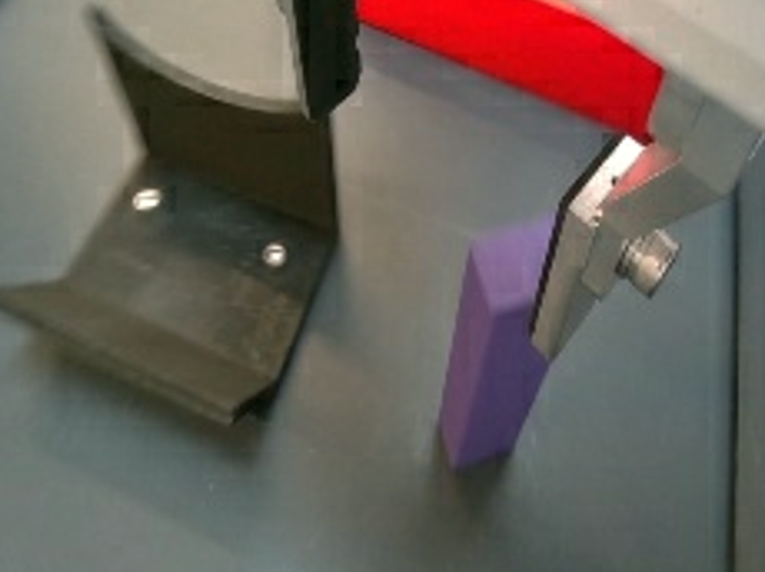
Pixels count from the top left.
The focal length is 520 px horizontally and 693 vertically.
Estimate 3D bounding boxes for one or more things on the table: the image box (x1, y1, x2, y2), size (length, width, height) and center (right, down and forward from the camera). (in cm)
- purple block: [439, 216, 552, 469], [3.0, 2.4, 10.1], [4.1, 2.5, 19.6] cm

